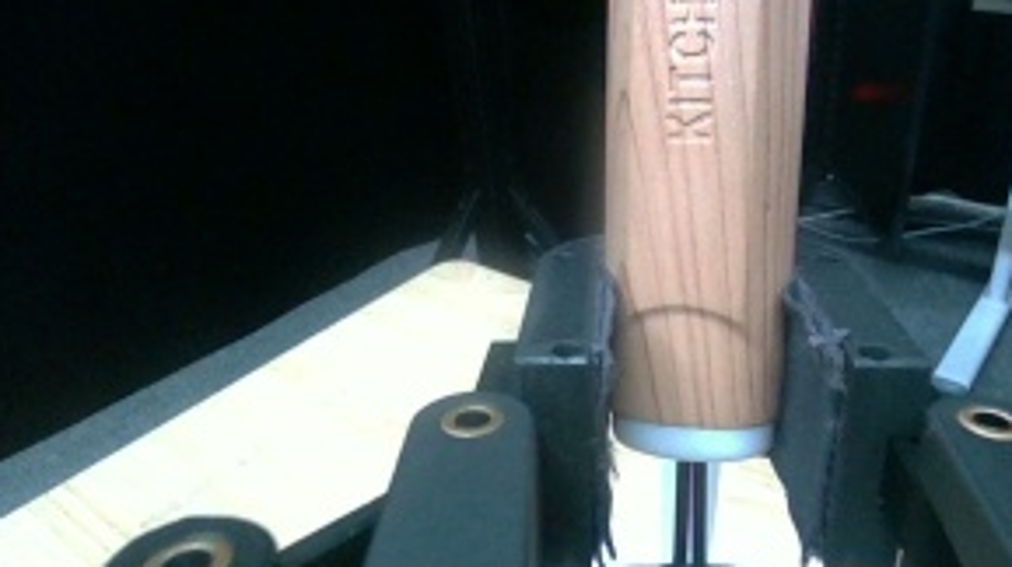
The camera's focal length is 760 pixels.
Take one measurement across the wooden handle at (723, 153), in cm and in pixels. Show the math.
Actual span ≈ 2.3 cm
Edges: (610, 149), (799, 156)
Span in pixels = sqrt((799 - 610)^2 + (156 - 149)^2) = 189 px
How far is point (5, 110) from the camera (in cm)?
104.5
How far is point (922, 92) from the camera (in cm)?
164.8
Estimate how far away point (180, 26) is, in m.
1.180
